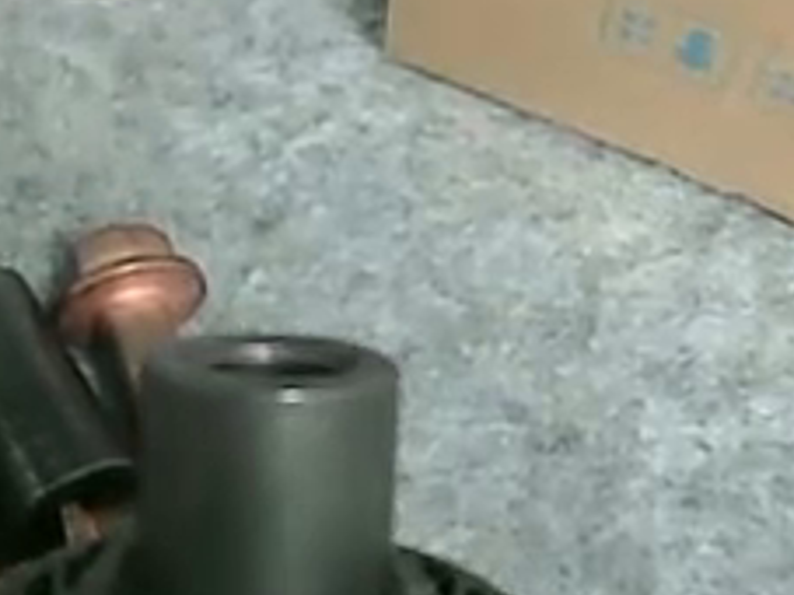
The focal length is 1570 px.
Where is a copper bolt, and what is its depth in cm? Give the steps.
Pixel: (127, 299)
Endpoints: (80, 344), (167, 238)
Apparent size = √((167 − 80)² + (344 − 238)²) = 137 px
Real size ≈ 1.8 cm
Distance from the camera = focal length × real size ÷ apparent size = 1570 × 1.8 ÷ 137 = 20.6 cm
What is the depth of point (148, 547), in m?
0.117
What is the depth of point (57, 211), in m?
0.222
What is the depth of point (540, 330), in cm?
21.6
